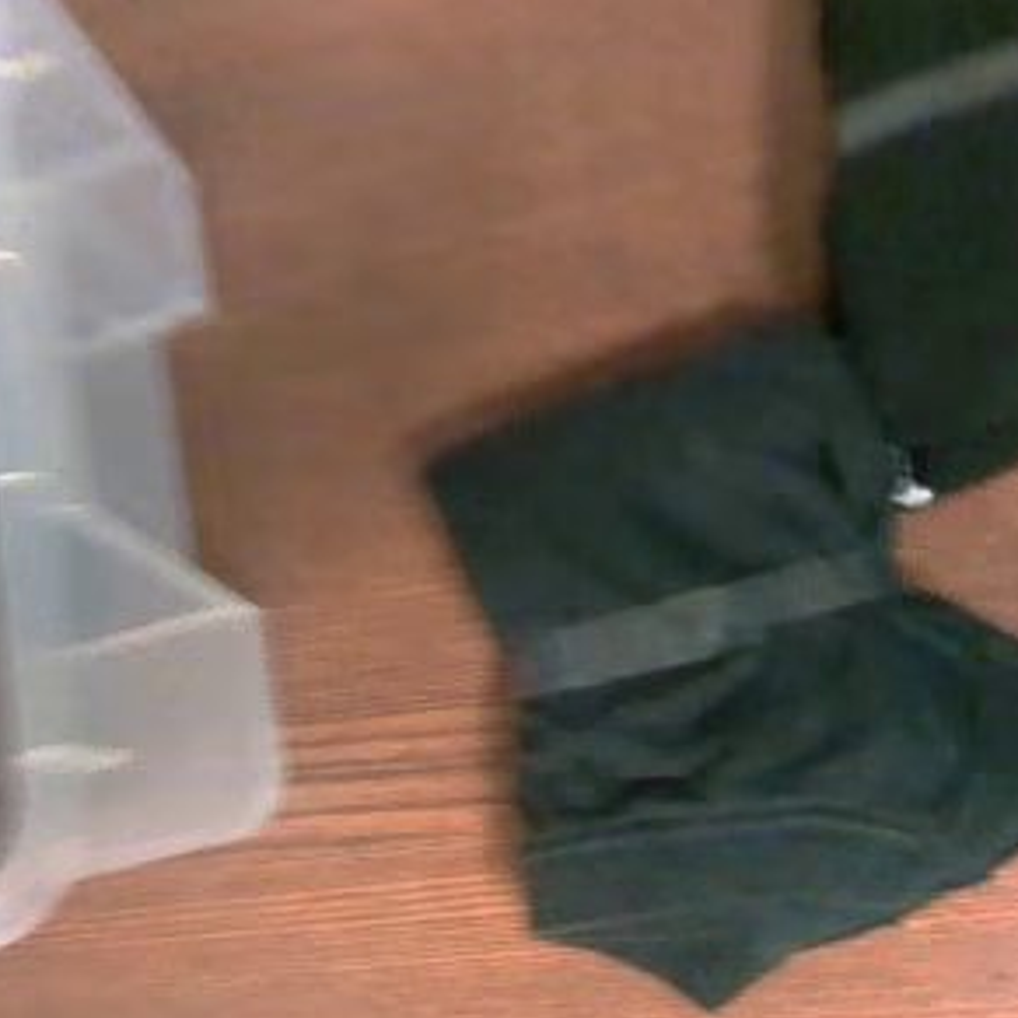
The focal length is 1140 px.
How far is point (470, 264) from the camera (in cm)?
35.9
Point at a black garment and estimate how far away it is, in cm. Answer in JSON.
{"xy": [806, 743], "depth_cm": 26.6}
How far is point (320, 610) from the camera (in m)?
0.35
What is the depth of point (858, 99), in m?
0.29
